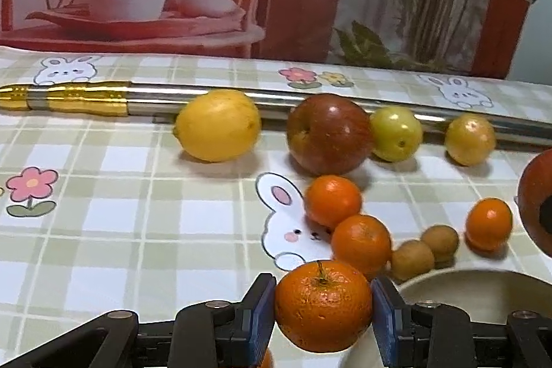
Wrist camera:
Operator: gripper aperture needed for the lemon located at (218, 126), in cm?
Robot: Roughly 6.2 centimeters.
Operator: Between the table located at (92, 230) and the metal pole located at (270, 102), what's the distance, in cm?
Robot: Best guess: 18.5 centimeters.
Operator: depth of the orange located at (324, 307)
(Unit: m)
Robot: Approximately 0.132 meters.
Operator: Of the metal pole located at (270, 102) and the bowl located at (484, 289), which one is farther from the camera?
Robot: The metal pole is the more distant one.
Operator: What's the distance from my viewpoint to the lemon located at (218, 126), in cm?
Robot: 30.3 centimeters from the camera.
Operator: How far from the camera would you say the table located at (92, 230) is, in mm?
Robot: 256 millimeters from the camera.
